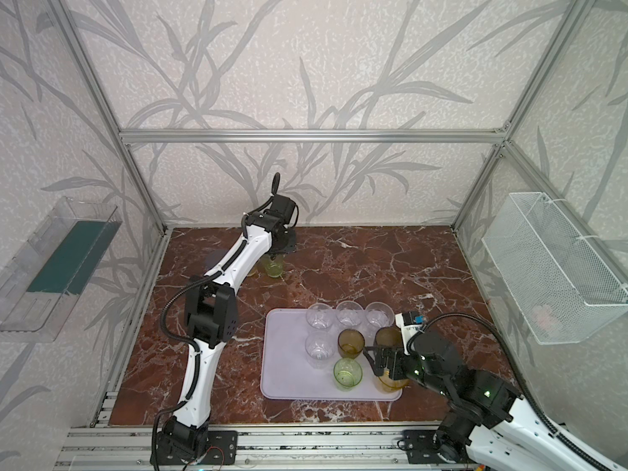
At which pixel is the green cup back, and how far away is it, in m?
(348, 372), 0.865 m
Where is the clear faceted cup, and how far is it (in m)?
(381, 314), 0.940 m
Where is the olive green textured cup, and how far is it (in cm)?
(350, 343), 90.6 cm
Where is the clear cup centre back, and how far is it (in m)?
(349, 313), 0.940 m
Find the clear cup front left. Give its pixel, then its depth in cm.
(319, 315), 92.7 cm
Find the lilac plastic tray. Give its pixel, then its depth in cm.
(299, 356), 90.0 cm
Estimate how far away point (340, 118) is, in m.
0.95
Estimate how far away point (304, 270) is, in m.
1.11
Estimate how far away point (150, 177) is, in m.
1.10
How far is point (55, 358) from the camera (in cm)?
74.3
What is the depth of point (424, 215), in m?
1.26
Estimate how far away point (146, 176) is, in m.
1.09
